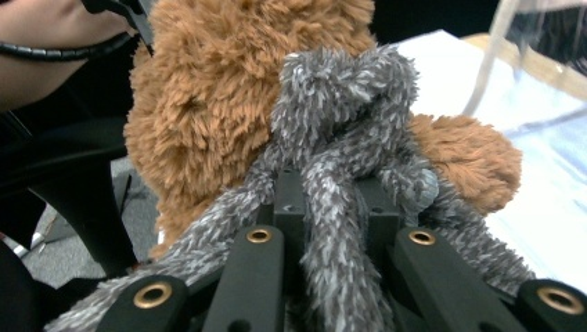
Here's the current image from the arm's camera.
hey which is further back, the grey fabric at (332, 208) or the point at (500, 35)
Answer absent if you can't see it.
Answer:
The point at (500, 35), by depth.
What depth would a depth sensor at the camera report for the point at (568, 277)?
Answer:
It's 21.7 cm away.
